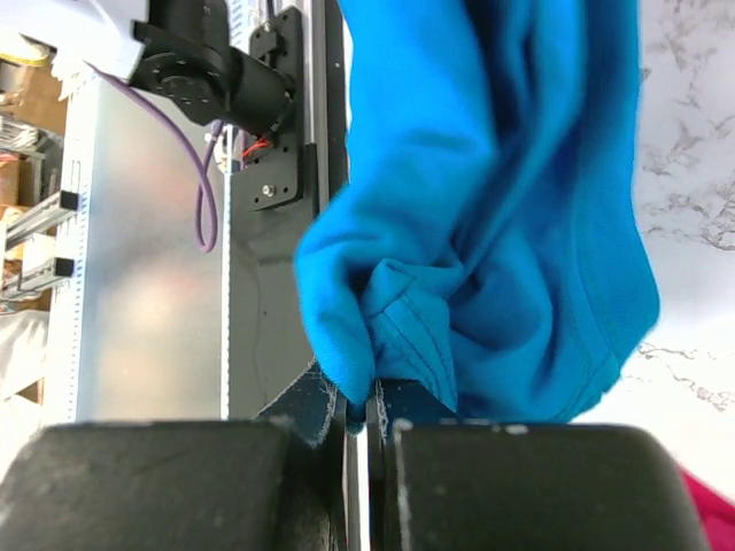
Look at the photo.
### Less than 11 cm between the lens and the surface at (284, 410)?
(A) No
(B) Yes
B

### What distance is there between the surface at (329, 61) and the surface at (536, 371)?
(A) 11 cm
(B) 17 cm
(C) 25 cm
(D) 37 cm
D

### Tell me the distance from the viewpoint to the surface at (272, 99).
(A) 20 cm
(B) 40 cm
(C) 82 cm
B

